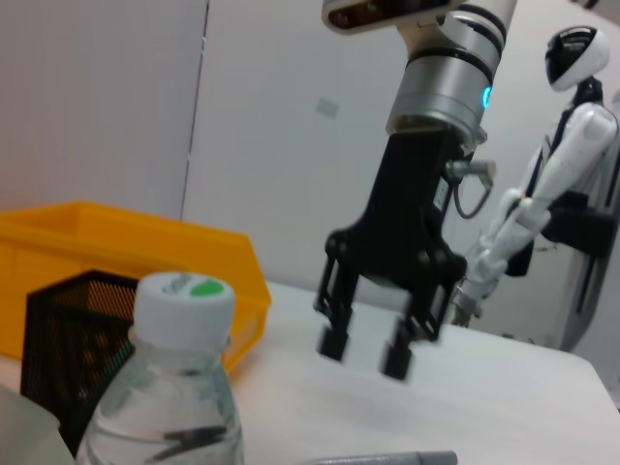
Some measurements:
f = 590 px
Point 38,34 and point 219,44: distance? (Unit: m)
0.323m
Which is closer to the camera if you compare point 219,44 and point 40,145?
Point 40,145
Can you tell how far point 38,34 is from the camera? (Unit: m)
0.524m
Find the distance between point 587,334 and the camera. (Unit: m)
1.791m
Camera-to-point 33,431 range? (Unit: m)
0.327m
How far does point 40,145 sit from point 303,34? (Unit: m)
0.382m
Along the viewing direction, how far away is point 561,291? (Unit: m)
2.066m
